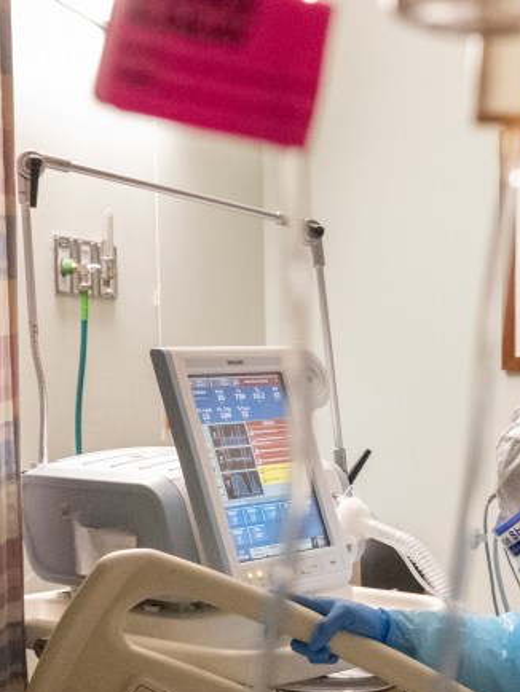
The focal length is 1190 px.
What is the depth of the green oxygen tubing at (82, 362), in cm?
260.5
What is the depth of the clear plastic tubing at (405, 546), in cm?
238.3
